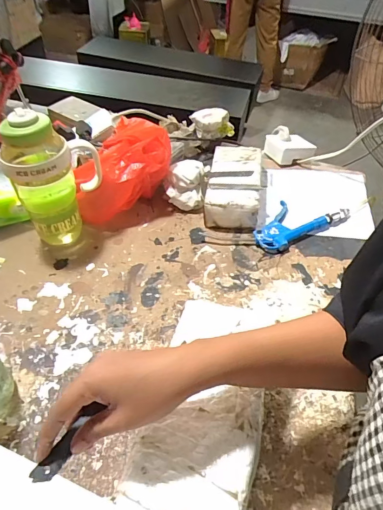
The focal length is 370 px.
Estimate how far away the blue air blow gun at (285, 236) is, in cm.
70.6
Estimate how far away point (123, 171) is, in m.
0.667
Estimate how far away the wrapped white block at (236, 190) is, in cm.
75.3
